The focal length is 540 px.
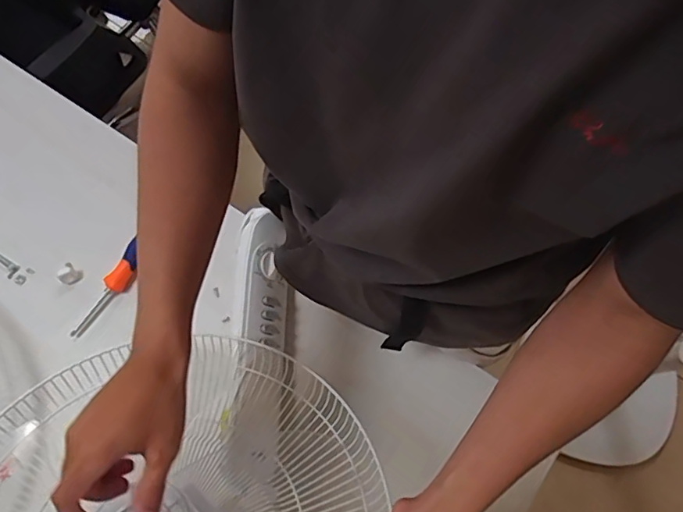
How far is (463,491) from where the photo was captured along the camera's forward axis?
0.45 m

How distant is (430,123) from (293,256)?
0.32 m

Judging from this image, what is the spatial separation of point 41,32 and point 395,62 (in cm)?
143.4

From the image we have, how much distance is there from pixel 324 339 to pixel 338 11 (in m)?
0.49

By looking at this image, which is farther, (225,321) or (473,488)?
(225,321)

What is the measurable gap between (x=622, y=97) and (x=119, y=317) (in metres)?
0.68

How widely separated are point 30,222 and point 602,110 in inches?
31.59

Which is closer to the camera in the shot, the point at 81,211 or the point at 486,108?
the point at 486,108

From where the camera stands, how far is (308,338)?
72.2 cm

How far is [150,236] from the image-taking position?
43.0cm

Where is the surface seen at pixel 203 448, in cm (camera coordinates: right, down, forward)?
(-15.2, 21.2, 59.5)

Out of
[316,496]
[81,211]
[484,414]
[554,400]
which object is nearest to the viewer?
[554,400]

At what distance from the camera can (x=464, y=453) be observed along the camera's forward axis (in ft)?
1.52

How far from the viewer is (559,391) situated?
42.6 cm

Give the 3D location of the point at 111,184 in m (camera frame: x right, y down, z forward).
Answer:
(-0.362, -0.113, 0.851)

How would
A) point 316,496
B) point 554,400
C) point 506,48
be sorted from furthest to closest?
point 316,496
point 554,400
point 506,48

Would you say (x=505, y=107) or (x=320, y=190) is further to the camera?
(x=320, y=190)

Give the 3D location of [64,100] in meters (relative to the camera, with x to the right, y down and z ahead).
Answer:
(-0.461, -0.259, 0.900)

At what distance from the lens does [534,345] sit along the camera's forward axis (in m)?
0.45

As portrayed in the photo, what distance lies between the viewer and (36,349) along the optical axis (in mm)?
709

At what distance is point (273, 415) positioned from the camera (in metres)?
0.62

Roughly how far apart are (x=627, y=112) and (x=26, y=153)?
875 millimetres

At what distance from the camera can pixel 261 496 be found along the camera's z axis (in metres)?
0.56
